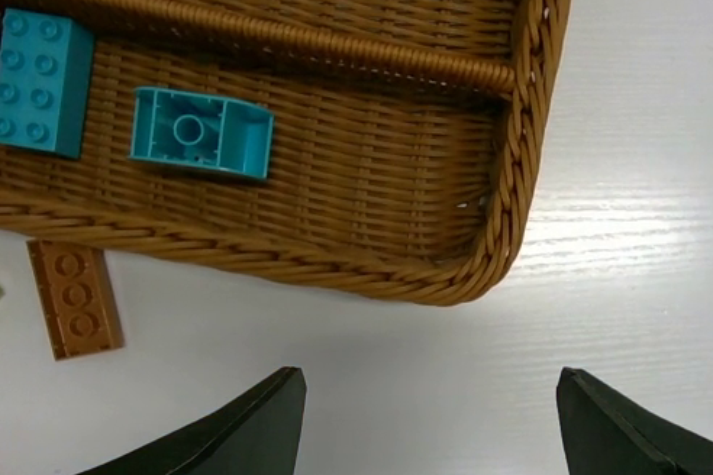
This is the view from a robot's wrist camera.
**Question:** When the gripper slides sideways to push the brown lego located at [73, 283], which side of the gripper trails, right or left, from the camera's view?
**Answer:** Right

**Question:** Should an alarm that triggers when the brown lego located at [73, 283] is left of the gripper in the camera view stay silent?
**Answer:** No

